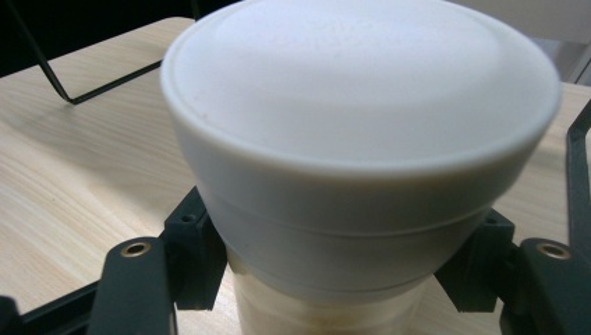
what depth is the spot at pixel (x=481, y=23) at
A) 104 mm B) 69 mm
B) 69 mm
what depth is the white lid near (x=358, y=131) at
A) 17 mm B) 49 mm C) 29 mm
B) 49 mm
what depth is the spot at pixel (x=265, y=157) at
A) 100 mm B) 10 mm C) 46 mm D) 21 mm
C) 46 mm
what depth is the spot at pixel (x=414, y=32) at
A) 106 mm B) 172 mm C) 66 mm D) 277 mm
C) 66 mm
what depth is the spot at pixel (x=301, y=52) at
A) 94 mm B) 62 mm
B) 62 mm
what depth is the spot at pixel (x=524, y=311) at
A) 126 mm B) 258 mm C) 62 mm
C) 62 mm
